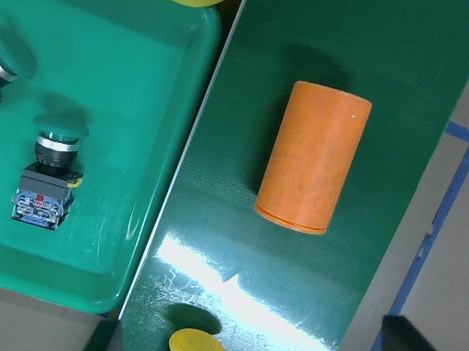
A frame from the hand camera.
Working up from the photo's lower edge, would the orange cylinder at (324, 119) be met sooner than the yellow button at (195, 348)?
=> no
From the camera's view, to catch the yellow button at (195, 348) before it topples sideways into the orange cylinder at (324, 119), put the support on its right or left side?
=> right
If the yellow button at (195, 348) were knocked directly away from the orange cylinder at (324, 119), would it slide toward the left or right edge of the picture?
=> left
If the picture were mirrored top-to-bottom, would the orange cylinder at (324, 119) then sit nearer the top edge than the yellow button at (195, 348)?
=> no
